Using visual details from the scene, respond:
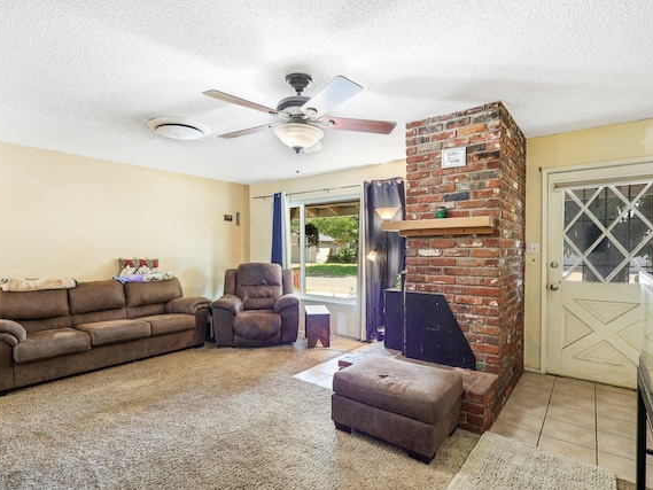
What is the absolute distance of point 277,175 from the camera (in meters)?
5.37

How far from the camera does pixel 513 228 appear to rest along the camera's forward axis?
3.16 metres

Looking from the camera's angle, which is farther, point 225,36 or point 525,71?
point 525,71

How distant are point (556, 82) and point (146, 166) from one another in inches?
183

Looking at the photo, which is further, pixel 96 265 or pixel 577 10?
pixel 96 265

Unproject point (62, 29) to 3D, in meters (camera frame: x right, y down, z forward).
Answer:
(-1.35, -1.10, 1.75)

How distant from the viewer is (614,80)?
239cm

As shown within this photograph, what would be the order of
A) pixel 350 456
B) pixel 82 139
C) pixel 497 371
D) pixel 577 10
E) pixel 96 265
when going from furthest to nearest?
pixel 96 265, pixel 82 139, pixel 497 371, pixel 350 456, pixel 577 10

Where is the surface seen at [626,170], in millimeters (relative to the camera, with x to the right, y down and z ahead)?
(2604, -651, 3159)

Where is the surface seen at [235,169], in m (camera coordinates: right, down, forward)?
(-1.29, -1.07, 4.93)

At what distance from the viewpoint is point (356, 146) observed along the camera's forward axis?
12.6ft

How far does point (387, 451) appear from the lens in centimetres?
220

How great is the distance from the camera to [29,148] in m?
3.73

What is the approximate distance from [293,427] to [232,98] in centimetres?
218

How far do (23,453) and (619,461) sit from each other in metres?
3.61

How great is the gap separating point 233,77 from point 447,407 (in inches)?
97.9

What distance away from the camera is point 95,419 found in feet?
8.32

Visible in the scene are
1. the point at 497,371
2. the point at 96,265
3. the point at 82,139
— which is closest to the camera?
the point at 497,371

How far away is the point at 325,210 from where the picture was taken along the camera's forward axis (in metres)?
5.67

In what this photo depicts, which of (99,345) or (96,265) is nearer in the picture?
(99,345)

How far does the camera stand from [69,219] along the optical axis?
405cm

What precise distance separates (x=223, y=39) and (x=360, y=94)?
107 centimetres

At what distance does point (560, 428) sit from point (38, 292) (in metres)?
4.85
